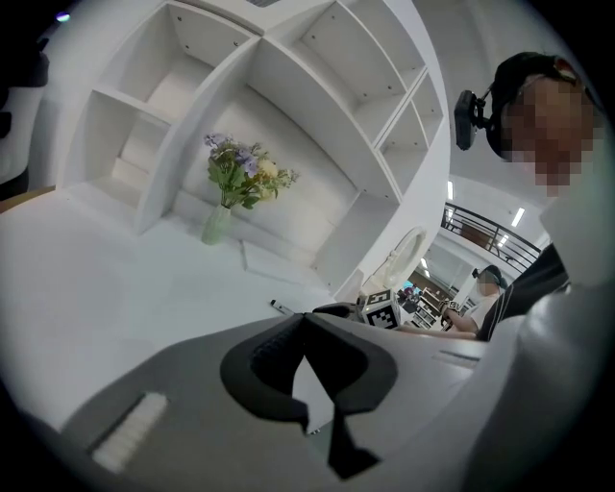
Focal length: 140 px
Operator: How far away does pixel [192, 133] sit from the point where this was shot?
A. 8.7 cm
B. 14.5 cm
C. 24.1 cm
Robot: C
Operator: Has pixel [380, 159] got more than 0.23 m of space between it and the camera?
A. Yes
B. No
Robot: A
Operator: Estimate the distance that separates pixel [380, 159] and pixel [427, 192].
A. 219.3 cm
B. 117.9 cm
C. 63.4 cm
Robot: B
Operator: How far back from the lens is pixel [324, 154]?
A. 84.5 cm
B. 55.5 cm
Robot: B
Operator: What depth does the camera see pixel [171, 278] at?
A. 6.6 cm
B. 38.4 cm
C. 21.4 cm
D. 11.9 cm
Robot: C
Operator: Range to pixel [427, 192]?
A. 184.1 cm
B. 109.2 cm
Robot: B
